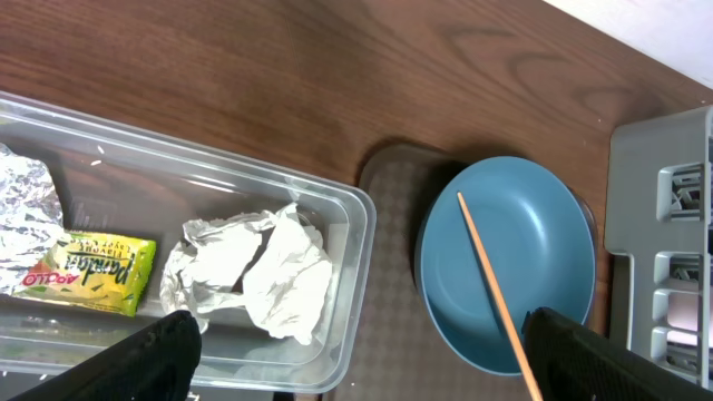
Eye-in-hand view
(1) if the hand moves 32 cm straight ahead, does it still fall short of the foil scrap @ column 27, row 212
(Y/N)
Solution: N.
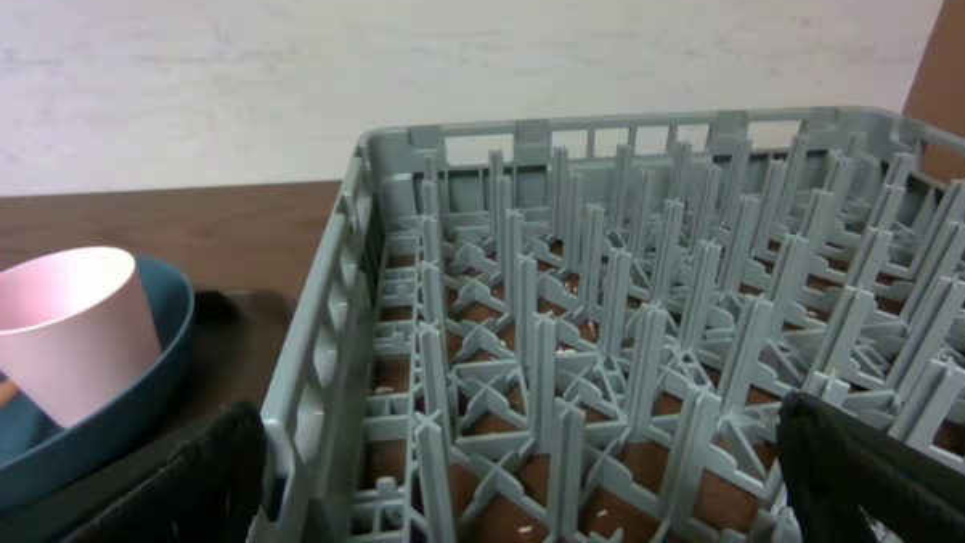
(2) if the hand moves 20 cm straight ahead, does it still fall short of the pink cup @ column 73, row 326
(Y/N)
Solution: N.
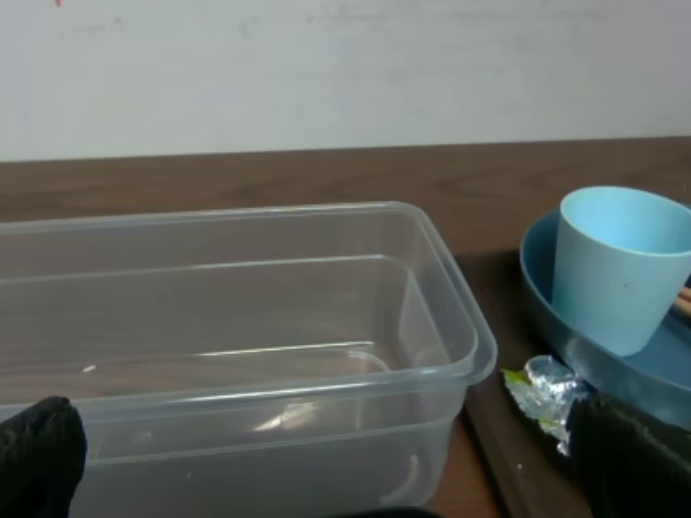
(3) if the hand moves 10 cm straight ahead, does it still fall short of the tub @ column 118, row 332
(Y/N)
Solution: Y.
